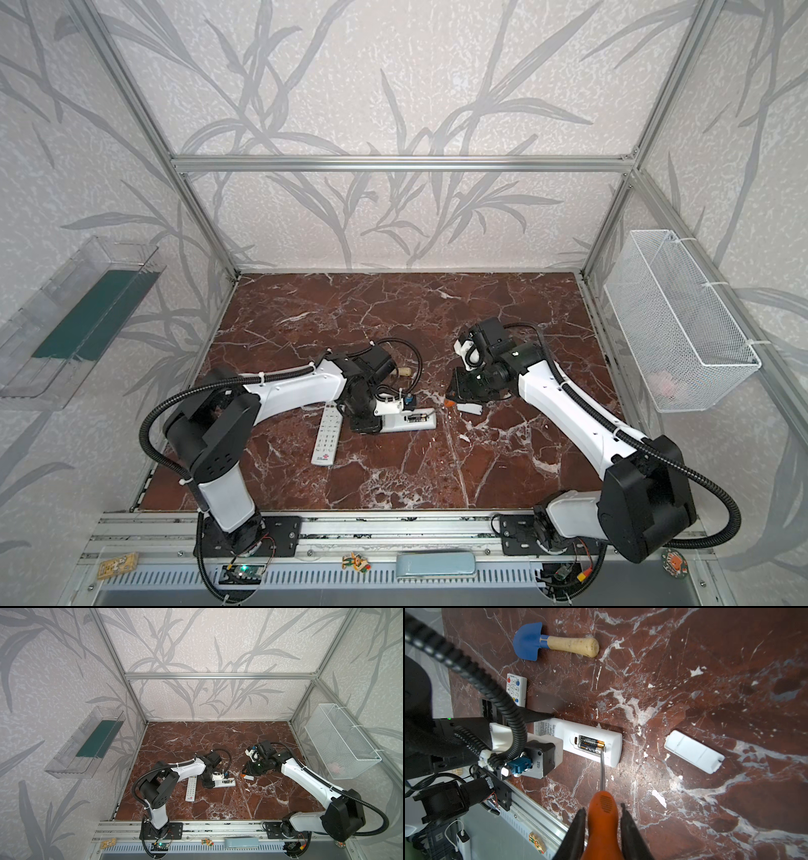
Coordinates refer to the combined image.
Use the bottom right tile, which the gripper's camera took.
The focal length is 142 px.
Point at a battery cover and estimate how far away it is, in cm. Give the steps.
Pixel: (694, 752)
Edge pixels: (687, 761), (699, 742)
Size in pixels = sqrt((699 - 687)**2 + (761 - 742)**2) = 22 px
Physical size ~ 2.6 cm
Depth = focal length * physical size / size in pixels = 142 * 2.6 / 22 = 16.8 cm
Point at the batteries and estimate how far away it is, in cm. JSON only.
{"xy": [591, 744], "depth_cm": 21.6}
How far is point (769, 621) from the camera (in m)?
0.130
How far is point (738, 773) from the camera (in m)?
0.157
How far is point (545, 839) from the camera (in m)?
0.345
